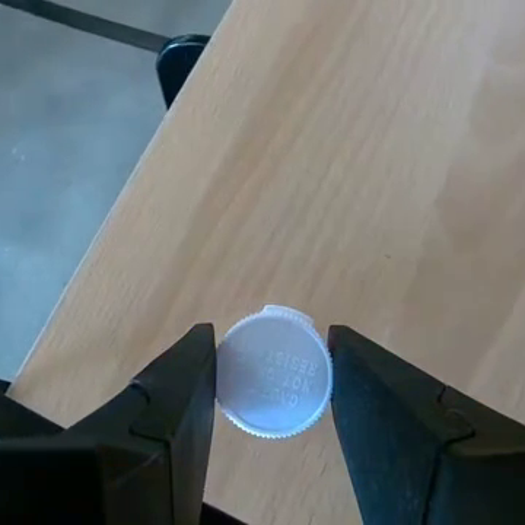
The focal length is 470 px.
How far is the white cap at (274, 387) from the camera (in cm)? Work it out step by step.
Physical size ≈ 2.7 cm
Edge pixels: (274, 305), (274, 438)
Size in pixels = 438 − 305 = 133 px
Depth = focal length × physical size / size in pixels = 470 × 2.7 / 133 = 9.5 cm
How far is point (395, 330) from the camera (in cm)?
15.7
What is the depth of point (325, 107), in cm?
19.1
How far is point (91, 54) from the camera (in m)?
1.52
